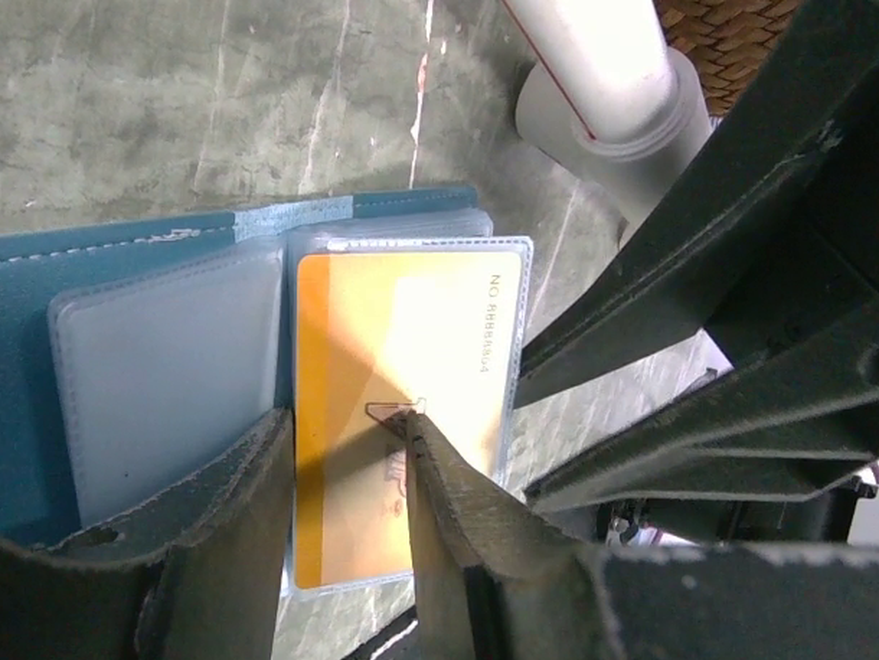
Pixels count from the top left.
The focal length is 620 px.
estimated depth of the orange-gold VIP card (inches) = 6
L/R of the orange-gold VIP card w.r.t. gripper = right
